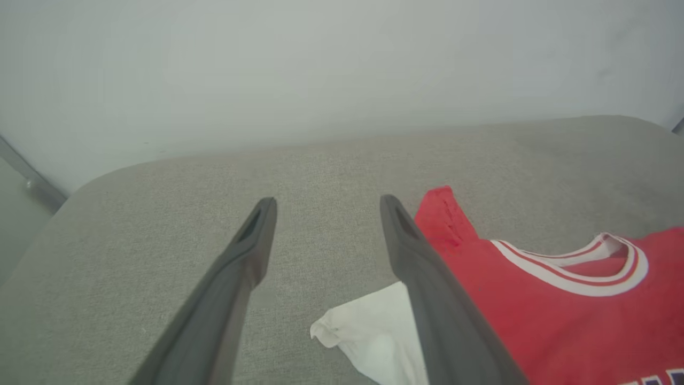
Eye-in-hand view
Query: Who's closer to the camera, point [114, 212] or the garment seen at [534, 310]?
[A] the garment seen at [534, 310]
[B] point [114, 212]
Result: [A] the garment seen at [534, 310]
Query: Is point [110, 317] out past 170 mm from the camera?
[A] No
[B] Yes
Result: [B] Yes
Query: I want to know how far point [573, 38] is from the camera.
[A] 334 mm
[B] 1557 mm
[C] 932 mm
[D] 558 mm
Result: [D] 558 mm
Query: Which of point [128, 17] or point [192, 107] is the shorter distance from the camera?
[A] point [128, 17]
[B] point [192, 107]
Result: [A] point [128, 17]
